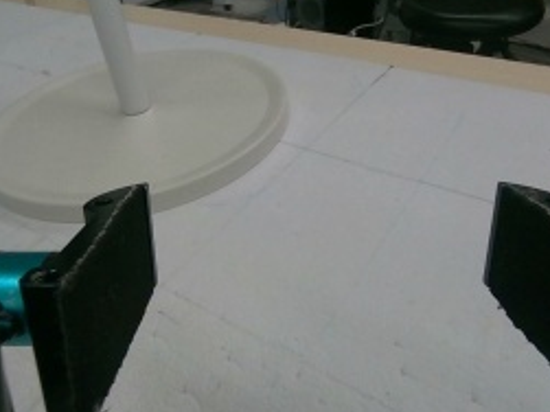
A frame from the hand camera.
Depth of the spot at column 167, row 99 from the viewer? (in meters) A rough figure will do. Tell me briefly. 0.33 m or so.
which one closer to camera, the spot at column 437, row 86 or the spot at column 467, row 218? Tell me briefly. The spot at column 467, row 218 is nearer the lens.
I wonder if the spot at column 288, row 408 is further away from the camera than the spot at column 66, row 327. Write 1 for yes and 0 for no. 1
How far is the spot at column 12, row 97 located from the spot at column 167, row 99? (in meters) A rough figure will do. Tell me briefly. I'd say 0.15 m.
How far from the camera would you say the spot at column 461, row 397 is? (in meters) A rough figure will do. Tell me briefly. 0.16 m, roughly.
does the camera sit more than 0.7 m from the spot at column 12, row 97
Write 1 for yes and 0 for no. 0
Determine the distance from the spot at column 461, row 397 to the spot at column 437, row 86. (in meters) A rough figure will do. Tell me briefly. Just about 0.23 m.
If I drew a straight line from the spot at column 288, row 408 to the spot at column 66, row 327, how long would it be? (in meters) A rough figure will do. Tell me briefly. Looks like 0.12 m.
